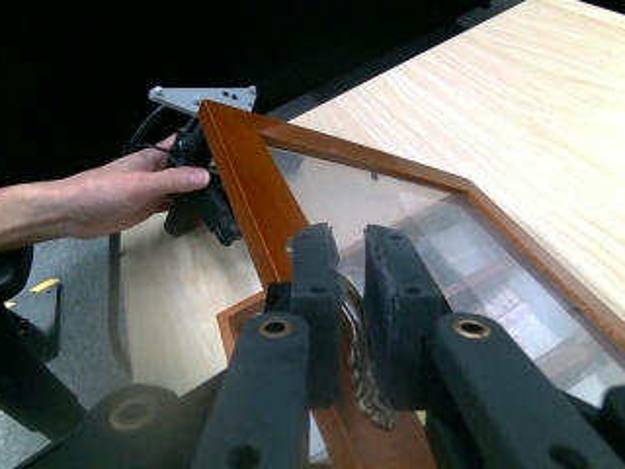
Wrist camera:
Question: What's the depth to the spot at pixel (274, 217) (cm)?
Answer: 16.4 centimeters

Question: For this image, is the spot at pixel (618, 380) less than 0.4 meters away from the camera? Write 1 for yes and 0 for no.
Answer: 1

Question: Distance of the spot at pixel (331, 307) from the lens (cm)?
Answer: 7.9 centimeters

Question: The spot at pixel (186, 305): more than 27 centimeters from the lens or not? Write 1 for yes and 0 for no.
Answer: 1

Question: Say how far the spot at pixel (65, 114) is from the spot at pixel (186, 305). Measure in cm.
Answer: 74.8 centimeters

